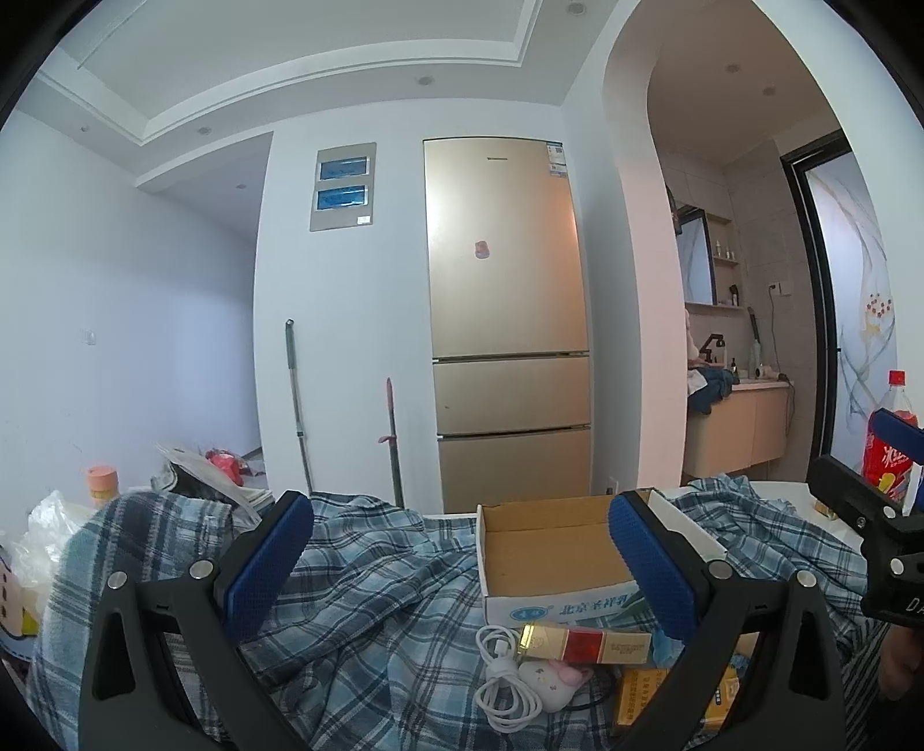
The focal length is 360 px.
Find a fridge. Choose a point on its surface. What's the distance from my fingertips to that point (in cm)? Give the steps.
Where the fingertips would meet: at (461, 482), depth: about 13.1 cm
Fridge: at (508, 319), depth: about 111.8 cm
Ahead = object depth - fingertip depth = 111.8 - 13.1 = 98.7 cm
Right of the fingertips: about 15.0 cm
Down from the fingertips: about -26.1 cm
Distance = sqrt(ahead^2 + right^2 + down^2) = sqrt(98.7^2 + 15.0^2 + (-26.1)^2) = 103.2 cm
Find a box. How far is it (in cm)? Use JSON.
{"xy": [550, 561], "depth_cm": 35.2}
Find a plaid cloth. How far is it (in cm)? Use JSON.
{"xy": [364, 653], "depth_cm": 21.4}
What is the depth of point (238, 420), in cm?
310.9
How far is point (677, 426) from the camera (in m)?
1.259
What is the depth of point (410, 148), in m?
1.533
